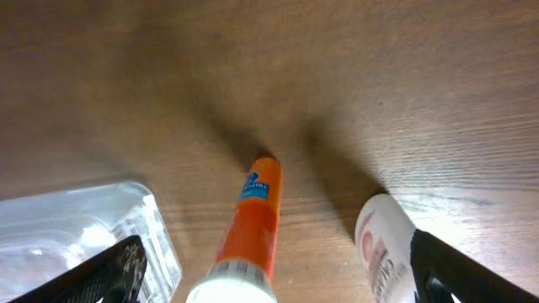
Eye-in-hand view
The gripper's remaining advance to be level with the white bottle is 7.7 centimetres.
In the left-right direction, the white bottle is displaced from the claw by 8.0 centimetres right.
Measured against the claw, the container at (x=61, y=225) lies left.
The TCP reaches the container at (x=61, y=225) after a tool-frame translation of 12.0 centimetres left, 3.4 centimetres down and 5.2 centimetres forward.
